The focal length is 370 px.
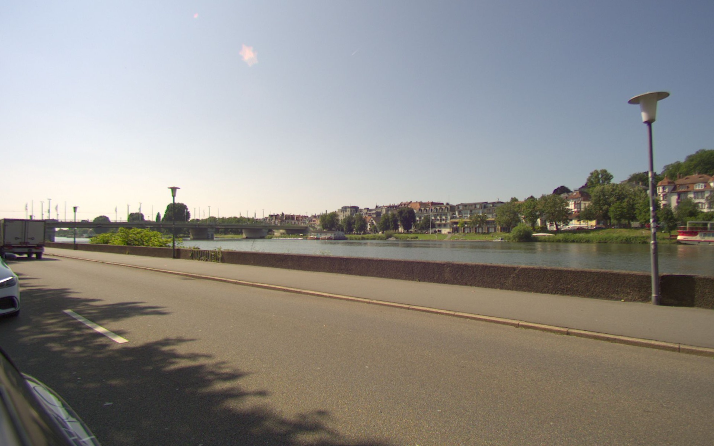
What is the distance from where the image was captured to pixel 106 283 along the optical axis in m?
11.5

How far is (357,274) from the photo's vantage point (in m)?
12.0

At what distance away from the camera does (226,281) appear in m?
11.8

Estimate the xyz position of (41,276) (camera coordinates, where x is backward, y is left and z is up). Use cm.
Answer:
(-1372, 1147, -197)

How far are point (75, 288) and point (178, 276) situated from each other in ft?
12.1

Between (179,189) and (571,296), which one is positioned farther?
(179,189)

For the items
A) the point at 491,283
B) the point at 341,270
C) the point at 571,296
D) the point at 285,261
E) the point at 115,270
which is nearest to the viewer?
the point at 571,296

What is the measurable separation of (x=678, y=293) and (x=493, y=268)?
135 inches

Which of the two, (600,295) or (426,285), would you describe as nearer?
(600,295)

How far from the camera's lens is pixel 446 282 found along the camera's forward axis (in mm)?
9975

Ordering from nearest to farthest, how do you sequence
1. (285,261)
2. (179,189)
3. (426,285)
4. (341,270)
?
(426,285), (341,270), (285,261), (179,189)

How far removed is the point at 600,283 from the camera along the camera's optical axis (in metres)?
7.69

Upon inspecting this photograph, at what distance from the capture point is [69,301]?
8.13 meters

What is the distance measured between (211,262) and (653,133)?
17.2 metres

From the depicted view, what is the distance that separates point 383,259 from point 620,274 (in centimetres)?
603

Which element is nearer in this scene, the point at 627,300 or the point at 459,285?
the point at 627,300

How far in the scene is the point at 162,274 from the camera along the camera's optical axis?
48.6 ft

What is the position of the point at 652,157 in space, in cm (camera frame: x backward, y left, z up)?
(-707, -574, 119)

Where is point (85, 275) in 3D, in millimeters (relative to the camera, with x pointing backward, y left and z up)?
(-13782, 9874, -1961)

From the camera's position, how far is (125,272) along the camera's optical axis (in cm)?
1520

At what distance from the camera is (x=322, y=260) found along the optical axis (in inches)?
515

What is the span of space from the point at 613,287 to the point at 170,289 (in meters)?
10.9

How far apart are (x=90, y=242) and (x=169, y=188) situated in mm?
19304
